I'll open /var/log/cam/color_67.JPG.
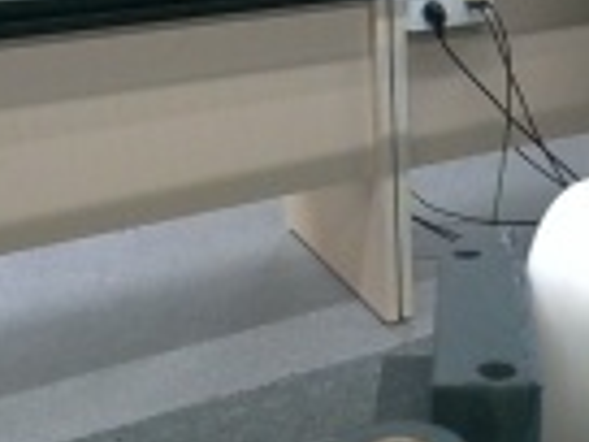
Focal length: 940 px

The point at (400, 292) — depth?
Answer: Looks like 1.89 m.
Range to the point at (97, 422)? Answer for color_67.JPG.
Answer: It's roughly 1.74 m from the lens.
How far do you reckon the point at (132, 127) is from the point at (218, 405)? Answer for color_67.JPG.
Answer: ~0.52 m
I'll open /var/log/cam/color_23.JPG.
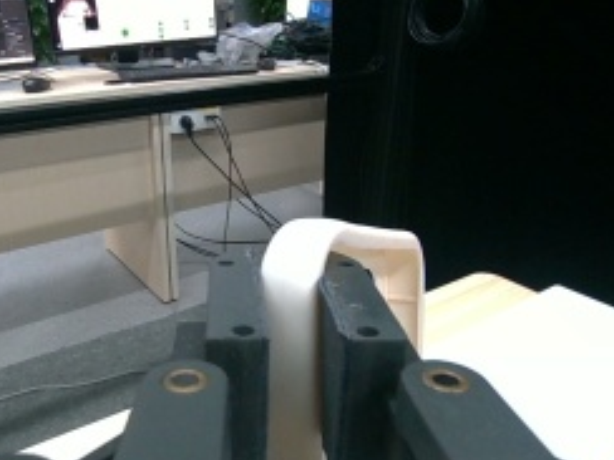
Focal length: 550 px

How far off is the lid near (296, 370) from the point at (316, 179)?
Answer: roughly 2.00 m
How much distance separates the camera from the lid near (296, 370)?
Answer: It's 0.09 m away.
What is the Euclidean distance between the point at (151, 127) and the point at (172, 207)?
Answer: Around 0.28 m, point to point.
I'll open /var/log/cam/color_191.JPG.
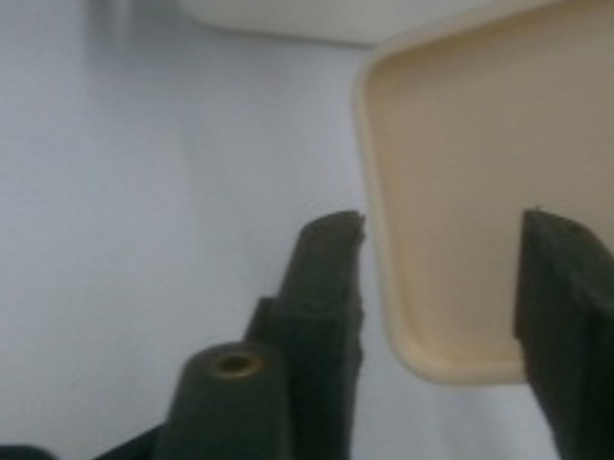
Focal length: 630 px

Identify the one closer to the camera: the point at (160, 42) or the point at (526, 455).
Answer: The nearer one is the point at (526, 455).
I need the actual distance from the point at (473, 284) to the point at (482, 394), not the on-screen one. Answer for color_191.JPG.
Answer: Somewhere around 0.09 m.
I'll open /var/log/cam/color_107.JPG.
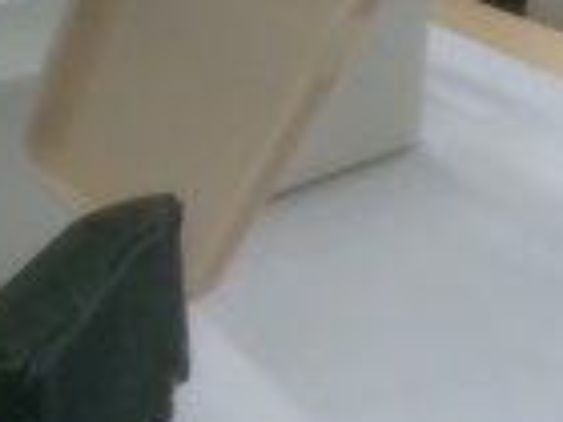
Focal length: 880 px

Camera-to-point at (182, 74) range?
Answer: Estimated at 0.24 m.
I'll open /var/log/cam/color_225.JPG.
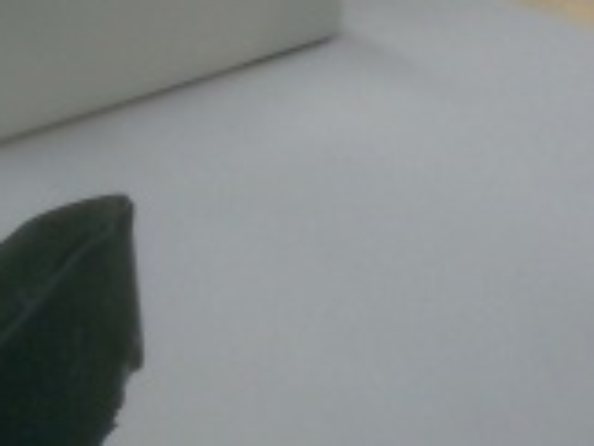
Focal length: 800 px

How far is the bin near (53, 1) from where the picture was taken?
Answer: Depth: 0.37 m.
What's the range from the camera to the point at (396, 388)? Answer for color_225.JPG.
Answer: It's about 0.26 m away.
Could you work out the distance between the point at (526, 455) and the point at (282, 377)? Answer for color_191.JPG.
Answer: Estimated: 0.16 m.
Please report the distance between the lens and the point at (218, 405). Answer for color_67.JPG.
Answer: Looks like 1.75 m.
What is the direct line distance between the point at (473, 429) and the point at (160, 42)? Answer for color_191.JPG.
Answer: ~0.19 m
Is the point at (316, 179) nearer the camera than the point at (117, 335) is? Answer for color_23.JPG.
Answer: nope
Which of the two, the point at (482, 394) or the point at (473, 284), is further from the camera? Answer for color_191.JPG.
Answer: The point at (482, 394), it's more distant.
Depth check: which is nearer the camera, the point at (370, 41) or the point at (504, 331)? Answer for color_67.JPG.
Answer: The point at (504, 331) is in front.
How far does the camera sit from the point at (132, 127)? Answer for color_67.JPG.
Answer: It's about 1.61 m away.
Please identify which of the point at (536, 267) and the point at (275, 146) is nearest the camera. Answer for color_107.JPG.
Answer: The point at (275, 146) is closest.
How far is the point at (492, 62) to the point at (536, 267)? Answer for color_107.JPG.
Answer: It comes to 0.21 m.
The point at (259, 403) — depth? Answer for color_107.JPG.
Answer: Approximately 0.31 m.
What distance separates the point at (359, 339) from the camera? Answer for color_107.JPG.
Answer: 0.33 m.
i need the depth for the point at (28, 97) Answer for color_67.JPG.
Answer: About 1.54 m from the camera.
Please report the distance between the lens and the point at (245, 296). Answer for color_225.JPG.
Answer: The point at (245, 296) sits about 0.30 m away.
